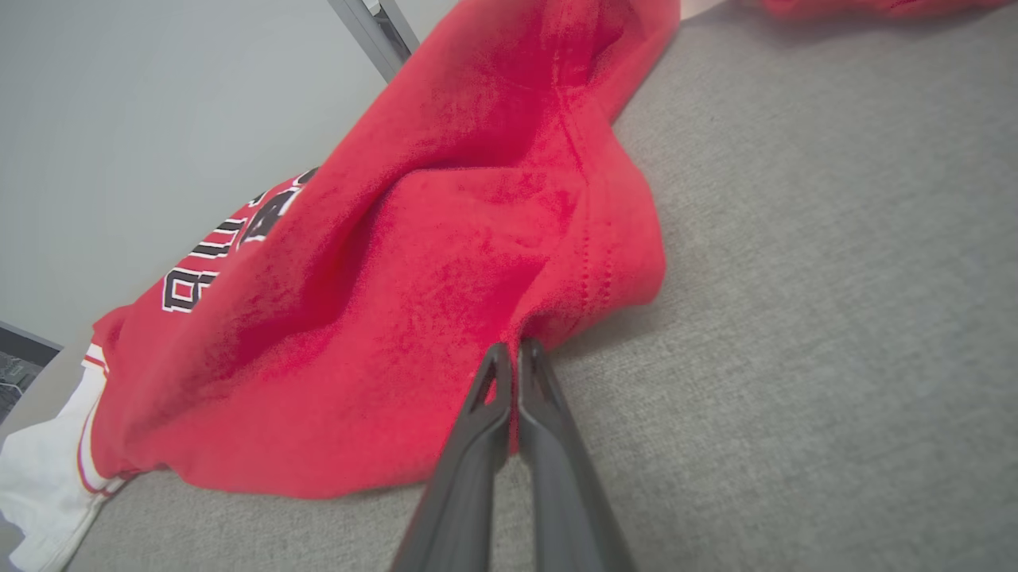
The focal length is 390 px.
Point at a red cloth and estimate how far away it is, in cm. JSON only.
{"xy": [464, 237], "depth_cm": 11.5}
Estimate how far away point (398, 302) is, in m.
0.12
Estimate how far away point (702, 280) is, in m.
0.11
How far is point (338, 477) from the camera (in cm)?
12.2
